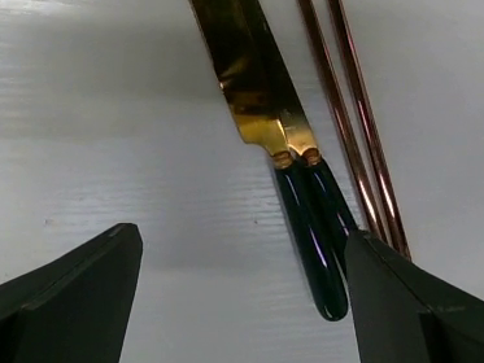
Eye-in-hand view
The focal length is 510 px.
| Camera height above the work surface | 17.6 cm |
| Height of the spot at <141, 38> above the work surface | 0.0 cm |
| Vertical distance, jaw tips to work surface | 5.0 cm |
